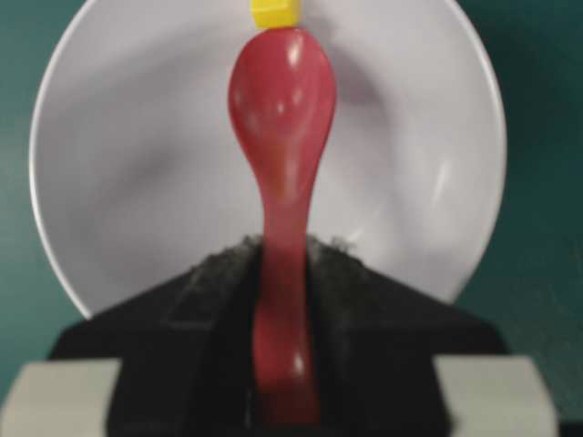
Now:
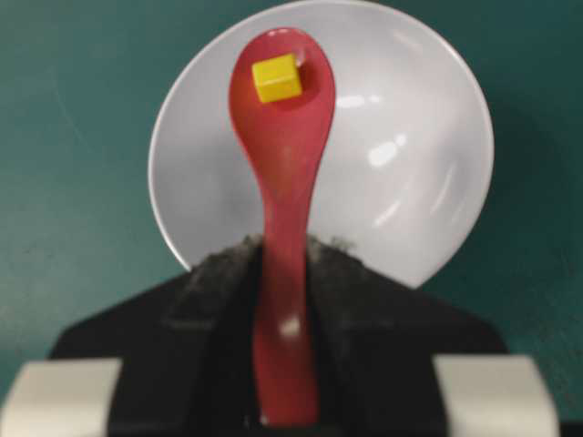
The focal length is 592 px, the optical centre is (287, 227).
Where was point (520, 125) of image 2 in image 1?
[532, 72]
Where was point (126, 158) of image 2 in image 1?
[19, 119]
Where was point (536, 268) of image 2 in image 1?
[541, 265]
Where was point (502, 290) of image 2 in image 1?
[498, 293]
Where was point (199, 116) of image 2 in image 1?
[99, 88]
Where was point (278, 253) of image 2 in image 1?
moved
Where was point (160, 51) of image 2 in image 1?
out of view
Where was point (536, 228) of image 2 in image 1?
[544, 213]
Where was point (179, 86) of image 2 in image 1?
[61, 55]
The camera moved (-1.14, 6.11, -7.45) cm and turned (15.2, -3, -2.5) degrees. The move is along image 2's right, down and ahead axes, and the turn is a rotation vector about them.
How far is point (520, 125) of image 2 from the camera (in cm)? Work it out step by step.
Match in image 1: (532, 72)
Lens distortion: small
Corrected for the turn = (532, 72) rotated by (-15.2, 3, 2.5) degrees = (564, 242)
Shift in y = 242 − 125 = 117 px
Pixels from centre = 242 − 227 = 15 px
Depth = (focal length × move down − pixels from centre × move ahead) / shift = (592 × 6.11 − 15 × (-7.45)) / 117 = (3617.12 − (-111.75)) / 117 = 3728.87 / 117 = 31.9 cm
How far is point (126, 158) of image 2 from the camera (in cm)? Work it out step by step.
Match in image 1: (19, 119)
Lens distortion: small
Corrected for the turn = (19, 119) rotated by (-15.2, 3, 2.5) degrees = (61, 267)
Shift in y = 267 − 158 = 109 px
Pixels from centre = 267 − 227 = 40 px
Depth = (focal length × move down − pixels from centre × move ahead) / shift = (592 × 6.11 − 40 × (-7.45)) / 109 = (3617.12 − (-298)) / 109 = 3915.12 / 109 = 35.9 cm
